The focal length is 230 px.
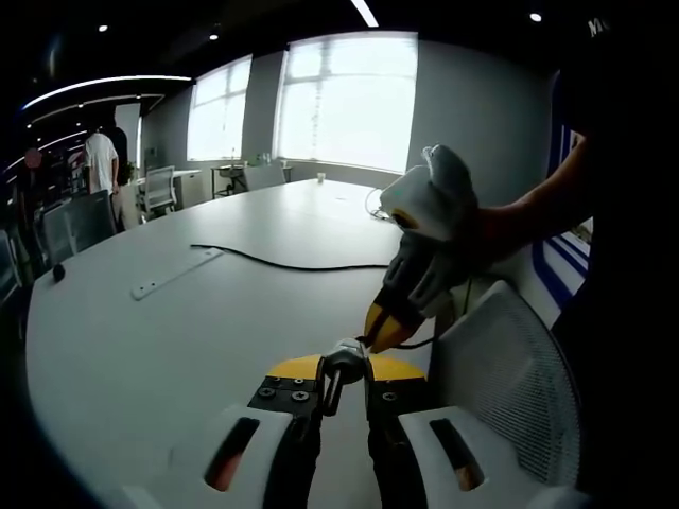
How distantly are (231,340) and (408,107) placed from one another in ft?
8.42

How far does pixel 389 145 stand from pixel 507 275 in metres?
2.01

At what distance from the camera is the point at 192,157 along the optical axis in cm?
351.1

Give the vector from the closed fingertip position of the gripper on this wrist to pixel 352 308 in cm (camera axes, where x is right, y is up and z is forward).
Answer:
(1.6, -4.5, 32.4)

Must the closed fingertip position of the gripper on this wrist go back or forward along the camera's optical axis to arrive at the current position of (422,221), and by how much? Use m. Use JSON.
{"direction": "forward", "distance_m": 0.057}

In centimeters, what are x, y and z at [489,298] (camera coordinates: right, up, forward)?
(22.7, -6.5, 29.0)

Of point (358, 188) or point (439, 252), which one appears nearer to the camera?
point (439, 252)

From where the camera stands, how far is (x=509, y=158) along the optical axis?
5.335ft

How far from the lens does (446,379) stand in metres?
0.29

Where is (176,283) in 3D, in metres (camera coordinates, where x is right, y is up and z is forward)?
(-0.396, -0.065, 0.426)

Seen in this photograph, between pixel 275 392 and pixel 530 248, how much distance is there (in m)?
2.41

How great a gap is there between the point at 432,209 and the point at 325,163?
2.63 meters

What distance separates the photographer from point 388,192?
7.59 inches

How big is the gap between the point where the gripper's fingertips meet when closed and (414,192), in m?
0.13

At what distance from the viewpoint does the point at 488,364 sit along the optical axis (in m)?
0.23

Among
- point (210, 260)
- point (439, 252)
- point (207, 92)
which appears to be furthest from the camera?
point (207, 92)

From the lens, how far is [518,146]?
1538 mm

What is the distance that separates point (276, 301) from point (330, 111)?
2634 millimetres

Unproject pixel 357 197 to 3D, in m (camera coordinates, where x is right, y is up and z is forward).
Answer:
(0.093, 0.386, 1.442)

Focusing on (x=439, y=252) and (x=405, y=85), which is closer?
(x=439, y=252)

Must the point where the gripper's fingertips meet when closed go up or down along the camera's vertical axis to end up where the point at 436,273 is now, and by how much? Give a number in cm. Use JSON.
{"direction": "up", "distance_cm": 4.3}

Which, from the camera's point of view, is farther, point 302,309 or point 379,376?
point 302,309

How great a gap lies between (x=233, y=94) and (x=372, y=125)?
251.4 cm

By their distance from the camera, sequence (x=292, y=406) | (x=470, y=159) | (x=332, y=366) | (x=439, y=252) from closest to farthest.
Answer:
1. (x=292, y=406)
2. (x=332, y=366)
3. (x=439, y=252)
4. (x=470, y=159)

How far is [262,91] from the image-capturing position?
96.27 inches

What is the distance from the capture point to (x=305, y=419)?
0.06 meters

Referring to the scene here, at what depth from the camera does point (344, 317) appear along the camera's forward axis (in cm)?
41.3
